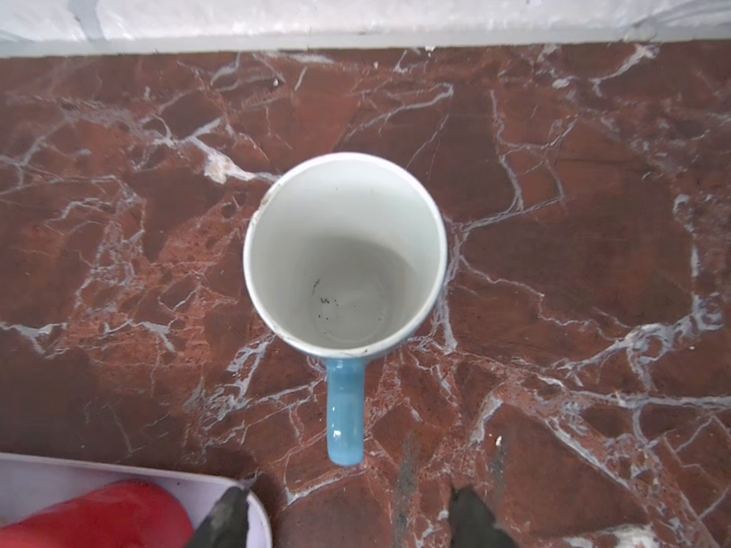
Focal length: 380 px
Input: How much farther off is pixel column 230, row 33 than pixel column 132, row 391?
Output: The additional distance from the camera to pixel column 230, row 33, beyond pixel column 132, row 391, is 0.095 metres.
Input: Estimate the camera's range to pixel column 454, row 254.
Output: In camera coordinates, pixel column 454, row 254 has a depth of 0.266 metres.
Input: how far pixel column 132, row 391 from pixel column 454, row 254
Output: The segment joining pixel column 132, row 391 and pixel column 454, row 254 has a length of 0.227 metres.
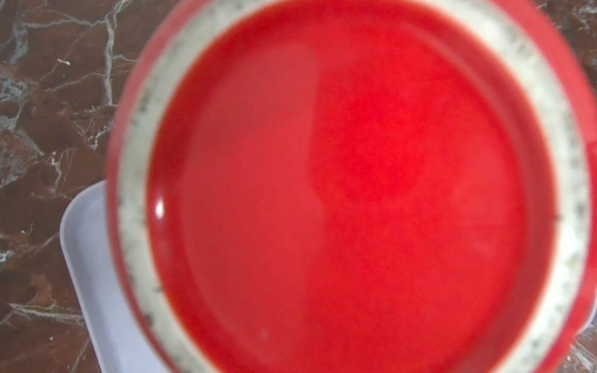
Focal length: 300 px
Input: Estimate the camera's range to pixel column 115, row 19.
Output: In camera coordinates, pixel column 115, row 19 has a depth of 0.311 metres.
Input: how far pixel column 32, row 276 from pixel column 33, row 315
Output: The segment joining pixel column 32, row 276 and pixel column 33, row 315 has a length of 0.029 metres.
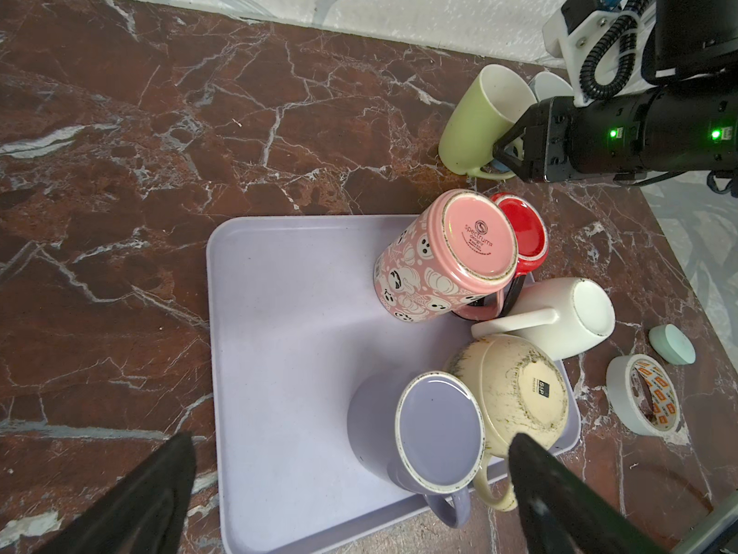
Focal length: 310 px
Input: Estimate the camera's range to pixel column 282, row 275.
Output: In camera coordinates, pixel column 282, row 275 has a depth of 0.303 metres.
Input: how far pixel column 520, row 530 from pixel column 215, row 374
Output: The segment joining pixel column 520, row 530 and pixel column 215, row 374 has a length of 0.324 metres.
